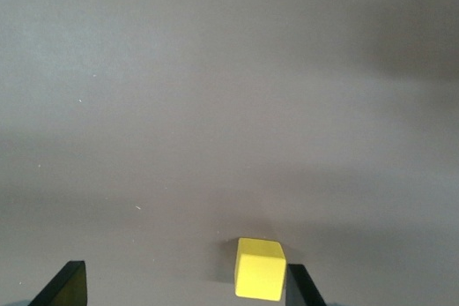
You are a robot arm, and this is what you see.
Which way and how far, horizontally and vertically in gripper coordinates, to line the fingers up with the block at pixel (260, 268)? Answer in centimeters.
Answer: Right by 6.4 cm, down by 9.2 cm.
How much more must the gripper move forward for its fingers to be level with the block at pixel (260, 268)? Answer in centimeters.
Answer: 19.0 cm.
